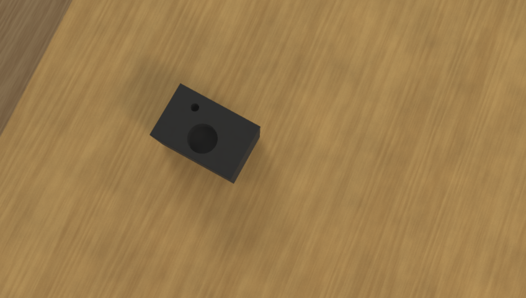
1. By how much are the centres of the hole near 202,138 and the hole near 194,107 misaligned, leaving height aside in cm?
2.8
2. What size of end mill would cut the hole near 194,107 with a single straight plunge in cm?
0.7
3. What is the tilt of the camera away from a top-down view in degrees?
8
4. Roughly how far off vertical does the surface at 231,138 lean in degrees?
90
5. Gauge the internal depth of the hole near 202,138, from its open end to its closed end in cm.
1.3
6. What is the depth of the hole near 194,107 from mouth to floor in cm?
1.4
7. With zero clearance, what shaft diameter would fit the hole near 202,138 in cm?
2.6
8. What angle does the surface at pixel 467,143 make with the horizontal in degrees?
0
